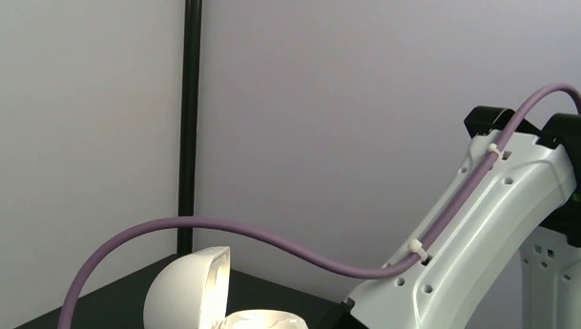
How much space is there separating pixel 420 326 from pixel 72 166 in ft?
2.27

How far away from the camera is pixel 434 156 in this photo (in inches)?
31.08

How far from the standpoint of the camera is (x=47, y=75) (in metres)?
0.67

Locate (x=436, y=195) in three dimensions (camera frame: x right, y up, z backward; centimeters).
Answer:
(27.0, -5.7, -79.4)

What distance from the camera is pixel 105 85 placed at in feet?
2.55

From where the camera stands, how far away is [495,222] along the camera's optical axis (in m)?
0.28

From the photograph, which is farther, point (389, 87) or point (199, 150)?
point (199, 150)

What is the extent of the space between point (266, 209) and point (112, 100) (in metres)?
0.41

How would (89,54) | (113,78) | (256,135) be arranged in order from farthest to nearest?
(256,135) > (113,78) > (89,54)

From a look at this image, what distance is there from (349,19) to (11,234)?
2.365ft

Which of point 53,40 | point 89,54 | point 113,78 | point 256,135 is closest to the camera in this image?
point 53,40

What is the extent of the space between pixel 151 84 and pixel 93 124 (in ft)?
0.55

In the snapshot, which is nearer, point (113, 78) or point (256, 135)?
point (113, 78)

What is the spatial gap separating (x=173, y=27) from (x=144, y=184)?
361 millimetres

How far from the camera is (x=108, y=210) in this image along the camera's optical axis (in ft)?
2.74

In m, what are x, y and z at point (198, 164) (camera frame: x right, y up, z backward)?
(-0.230, 0.000, -1.026)

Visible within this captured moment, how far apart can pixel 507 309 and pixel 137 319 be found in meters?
0.66

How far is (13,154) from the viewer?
2.095 ft

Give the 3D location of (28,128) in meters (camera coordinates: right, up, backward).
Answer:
(-0.434, 0.060, -0.653)

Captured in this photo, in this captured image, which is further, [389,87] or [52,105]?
[389,87]

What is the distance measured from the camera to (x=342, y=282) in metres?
0.90

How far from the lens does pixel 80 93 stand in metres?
0.73

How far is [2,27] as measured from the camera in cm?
58.9
